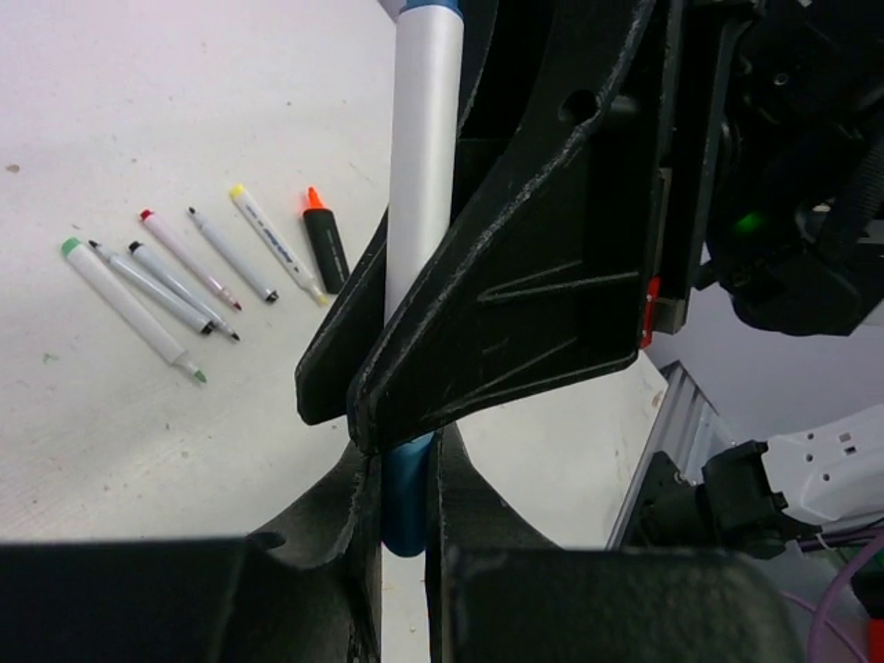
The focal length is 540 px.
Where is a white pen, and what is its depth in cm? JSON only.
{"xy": [152, 220], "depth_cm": 35.2}
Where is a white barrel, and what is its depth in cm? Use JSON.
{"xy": [428, 28], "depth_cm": 9.9}
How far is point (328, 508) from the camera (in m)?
0.09
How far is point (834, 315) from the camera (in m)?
0.21
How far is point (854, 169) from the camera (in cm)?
18.7
